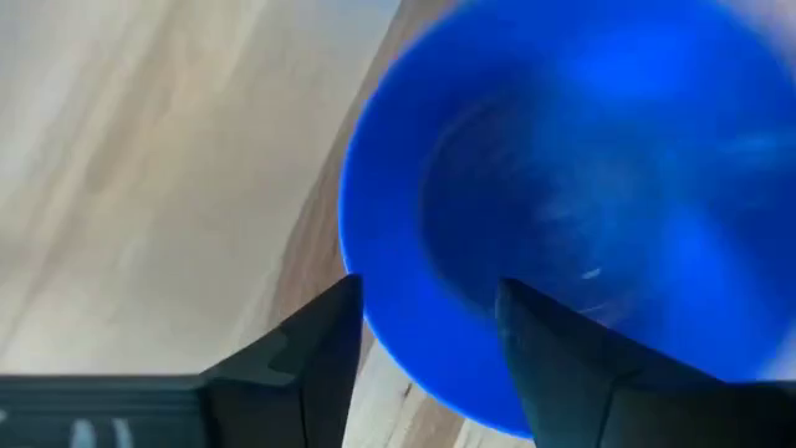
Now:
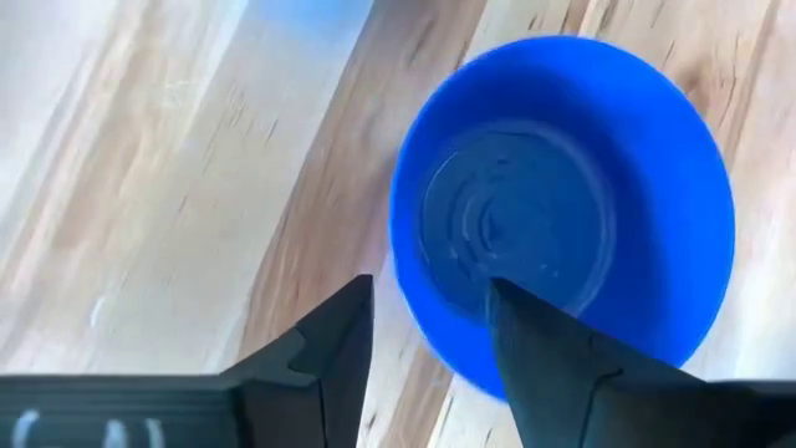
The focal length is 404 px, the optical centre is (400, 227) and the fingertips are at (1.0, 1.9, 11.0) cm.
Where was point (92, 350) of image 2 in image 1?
[114, 310]
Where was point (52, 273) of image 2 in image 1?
[81, 214]
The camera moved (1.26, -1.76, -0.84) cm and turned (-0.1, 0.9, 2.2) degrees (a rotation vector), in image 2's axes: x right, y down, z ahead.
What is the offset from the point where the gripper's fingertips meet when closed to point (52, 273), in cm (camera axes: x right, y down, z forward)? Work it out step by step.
Same point in image 1: (81, 214)
Lens distortion: small
With the camera's turn undone = (81, 214) rotated by (0.1, -0.9, -2.2) degrees = (70, 226)
Shift in y = 226 - 273 = -47 px
Pixels from centre = 226 - 227 = -1 px
Depth = (focal length * move down - pixels from centre * move ahead) / shift = (404 * (-1.76) - (-1) * (-0.84)) / (-47) = (-711.04 - 0.84) / (-47) = -711.88 / (-47) = 15.1 cm
Right of the camera ~ -13.2 cm
Down from the camera ~ 1.7 cm
From the fingertips = (right, down, depth) - fingertips = (-13.2, 1.7, 15.1) - (1.0, 1.9, 11.0) = (-14.2, -0.2, 4.1) cm
Would the fingertips close on that exact spot? no
